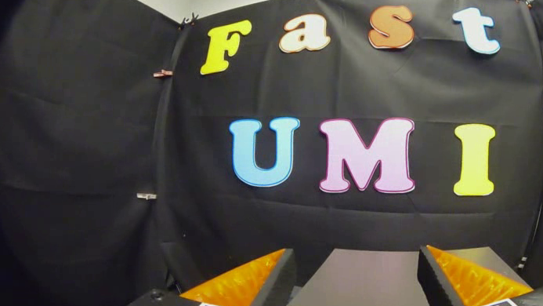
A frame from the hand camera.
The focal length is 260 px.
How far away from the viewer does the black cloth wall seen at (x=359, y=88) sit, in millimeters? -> 924 mm
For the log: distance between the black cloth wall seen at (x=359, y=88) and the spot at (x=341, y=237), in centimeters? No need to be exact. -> 67 cm
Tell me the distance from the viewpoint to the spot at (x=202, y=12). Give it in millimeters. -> 1480 mm
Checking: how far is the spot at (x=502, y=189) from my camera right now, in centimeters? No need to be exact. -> 65 cm
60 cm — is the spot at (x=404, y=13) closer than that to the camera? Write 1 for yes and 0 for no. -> 0
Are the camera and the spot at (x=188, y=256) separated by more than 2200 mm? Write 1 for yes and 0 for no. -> 0
